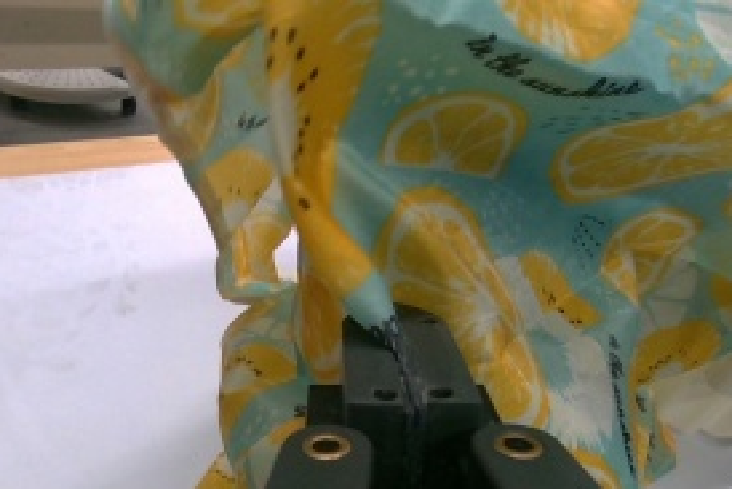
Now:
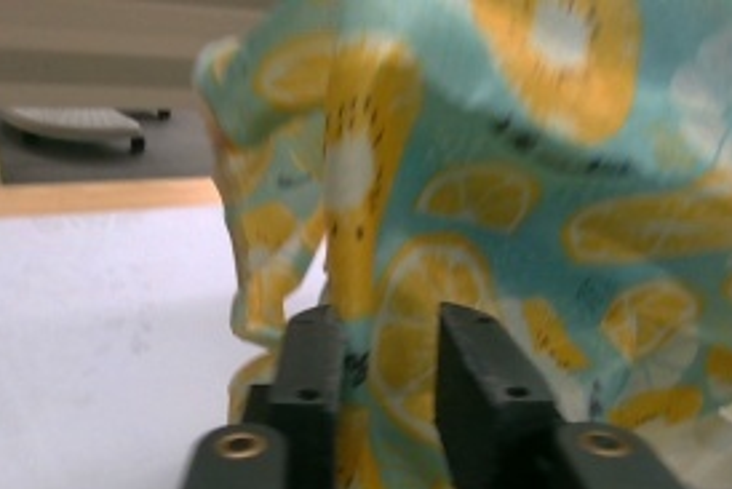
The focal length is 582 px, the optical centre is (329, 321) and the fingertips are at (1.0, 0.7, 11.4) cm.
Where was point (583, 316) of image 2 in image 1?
[583, 263]
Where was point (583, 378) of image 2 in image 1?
[598, 333]
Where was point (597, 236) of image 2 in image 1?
[589, 167]
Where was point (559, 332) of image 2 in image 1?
[563, 286]
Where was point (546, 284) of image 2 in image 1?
[540, 233]
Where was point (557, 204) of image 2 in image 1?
[547, 135]
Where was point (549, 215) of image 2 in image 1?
[537, 149]
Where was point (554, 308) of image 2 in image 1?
[553, 259]
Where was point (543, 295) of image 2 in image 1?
[540, 246]
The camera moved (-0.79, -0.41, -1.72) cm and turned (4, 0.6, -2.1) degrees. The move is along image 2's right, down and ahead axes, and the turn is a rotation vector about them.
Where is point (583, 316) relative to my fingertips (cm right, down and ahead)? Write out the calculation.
In image 1: (583, 263)
Lens distortion: small, but there's too little parallax to triangulate reliably
Estimated depth ≈ 15.9 cm
Right of the camera = (x - centre x) · depth / focal length = (583 - 329) · 15.9 / 582 = 6.9 cm
Down from the camera = (y - centre y) · depth / focal length = (316 - 321) · 15.9 / 582 = -0.1 cm
From the fingertips = (right, down, depth) - fingertips = (6.9, -0.1, 15.9) - (1.0, 0.7, 11.4) = (5.9, -0.8, 4.5) cm
Between the fingers? no
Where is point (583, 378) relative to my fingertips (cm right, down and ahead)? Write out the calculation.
In image 1: (598, 333)
Lens distortion: small
With the camera's turn undone = (598, 333) rotated by (-4, -0.6, 2.1) degrees = (590, 383)
Disparity in x = 590 - 583 = 7 px, too small to triangulate
Estimated depth ≈ 16.4 cm
Right of the camera = (x - centre x) · depth / focal length = (583 - 329) · 16.4 / 582 = 7.2 cm
Down from the camera = (y - centre y) · depth / focal length = (378 - 321) · 16.4 / 582 = 1.6 cm
From the fingertips = (right, down, depth) - fingertips = (7.2, 1.6, 16.4) - (1.0, 0.7, 11.4) = (6.2, 0.9, 5.0) cm
Between the fingers? no
